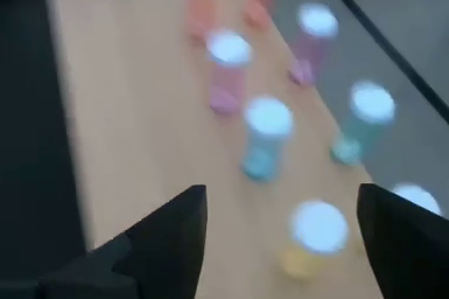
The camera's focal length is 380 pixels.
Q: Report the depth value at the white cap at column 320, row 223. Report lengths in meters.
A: 0.186 m.
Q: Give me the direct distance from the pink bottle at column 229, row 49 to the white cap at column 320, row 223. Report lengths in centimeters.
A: 13.0 cm.
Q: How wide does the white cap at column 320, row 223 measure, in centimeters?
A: 2.8 cm.
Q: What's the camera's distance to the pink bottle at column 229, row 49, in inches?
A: 9.9 in.
